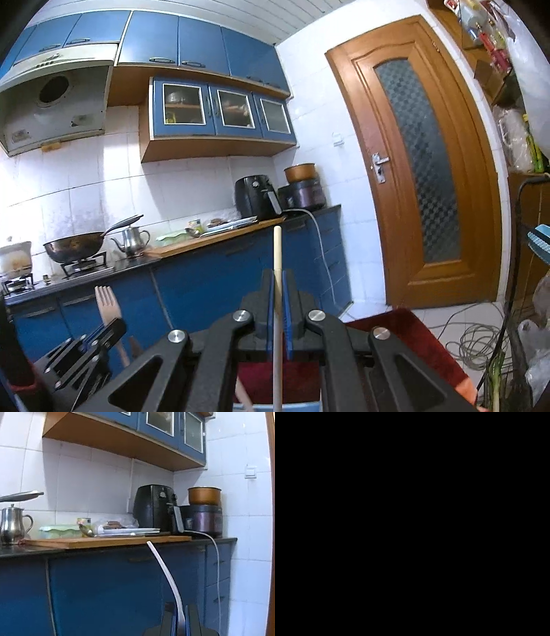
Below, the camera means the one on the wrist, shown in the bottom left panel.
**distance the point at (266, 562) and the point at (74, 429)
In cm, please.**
about 137.2 centimeters

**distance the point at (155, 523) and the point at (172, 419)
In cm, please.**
about 67.0 centimeters

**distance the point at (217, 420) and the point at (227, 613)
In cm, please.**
about 145.7 centimeters

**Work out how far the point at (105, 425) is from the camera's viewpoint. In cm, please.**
about 97.6 centimeters

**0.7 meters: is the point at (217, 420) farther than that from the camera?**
yep

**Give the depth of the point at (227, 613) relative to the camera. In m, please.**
about 1.416 meters

